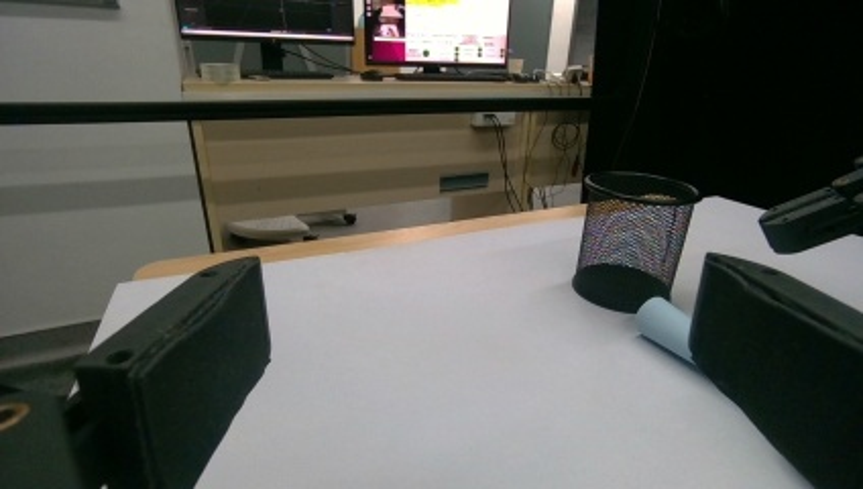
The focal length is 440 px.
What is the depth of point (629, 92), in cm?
144.8
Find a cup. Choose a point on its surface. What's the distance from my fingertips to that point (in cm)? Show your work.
Where the fingertips would meet: pixel (470, 273), depth ≈ 11.4 cm
Cup: pixel (640, 202), depth ≈ 32.5 cm
Ahead = object depth − fingertip depth = 32.5 − 11.4 = 21.1 cm
Right of the fingertips ≈ 14.4 cm
Down from the fingertips ≈ -3.8 cm
Straight-line distance = √(ahead² + right² + down²) = √(21.1² + 14.4² + (-3.8)²) = 25.8 cm
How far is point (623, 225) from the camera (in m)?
0.340
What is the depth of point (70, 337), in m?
1.312
